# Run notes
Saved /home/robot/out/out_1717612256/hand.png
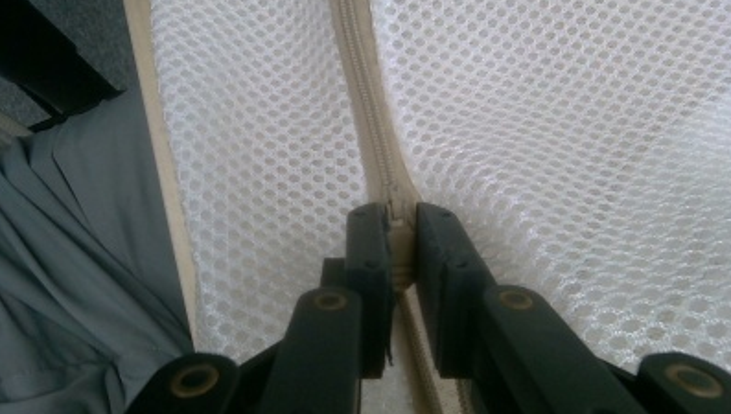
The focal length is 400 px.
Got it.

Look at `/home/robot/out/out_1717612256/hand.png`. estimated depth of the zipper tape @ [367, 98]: 10.4 cm.
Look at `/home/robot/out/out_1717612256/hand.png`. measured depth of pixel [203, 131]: 10.4 cm.
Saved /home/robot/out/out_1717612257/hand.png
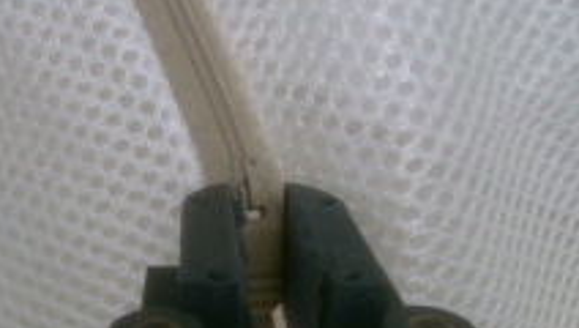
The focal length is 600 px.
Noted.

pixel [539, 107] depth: 13.9 cm.
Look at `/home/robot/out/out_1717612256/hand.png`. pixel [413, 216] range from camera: 9.6 cm.
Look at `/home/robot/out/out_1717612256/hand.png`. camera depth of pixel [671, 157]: 12.7 cm.
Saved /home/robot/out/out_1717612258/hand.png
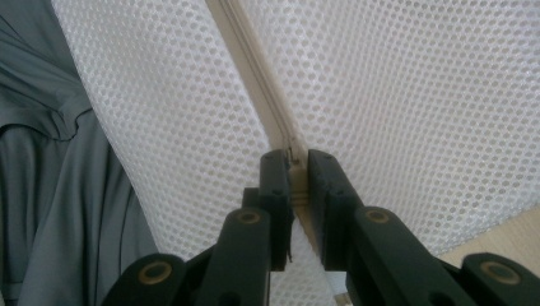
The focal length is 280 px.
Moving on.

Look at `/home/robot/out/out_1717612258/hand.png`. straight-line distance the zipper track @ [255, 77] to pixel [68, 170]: 20.4 cm.
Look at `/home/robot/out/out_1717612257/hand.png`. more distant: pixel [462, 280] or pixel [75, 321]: Pixel [462, 280].
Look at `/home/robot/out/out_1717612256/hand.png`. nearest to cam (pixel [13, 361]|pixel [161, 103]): Pixel [161, 103].
